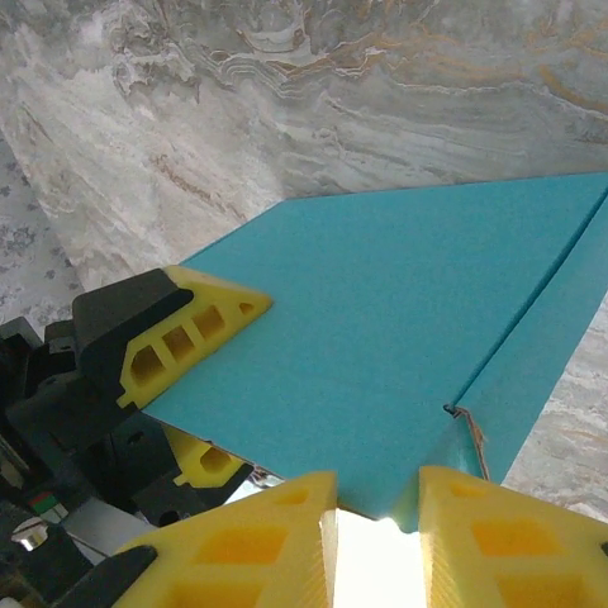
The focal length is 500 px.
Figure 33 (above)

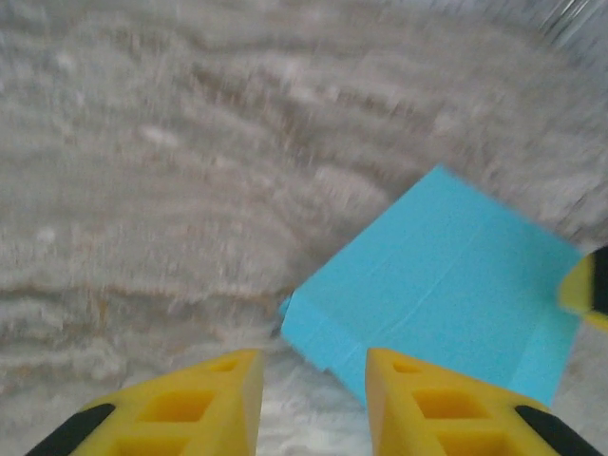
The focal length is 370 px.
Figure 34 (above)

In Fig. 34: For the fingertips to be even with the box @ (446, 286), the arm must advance 14 cm.
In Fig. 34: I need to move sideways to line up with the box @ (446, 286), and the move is 9 cm to the right.
